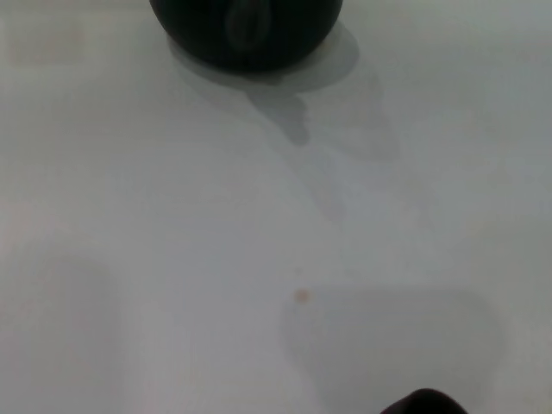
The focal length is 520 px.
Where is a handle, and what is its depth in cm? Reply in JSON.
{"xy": [247, 23], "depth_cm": 27.8}
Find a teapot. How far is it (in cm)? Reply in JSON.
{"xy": [235, 34], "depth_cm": 29.2}
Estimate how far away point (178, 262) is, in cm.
24.1
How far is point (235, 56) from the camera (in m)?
0.32
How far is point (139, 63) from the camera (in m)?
0.34
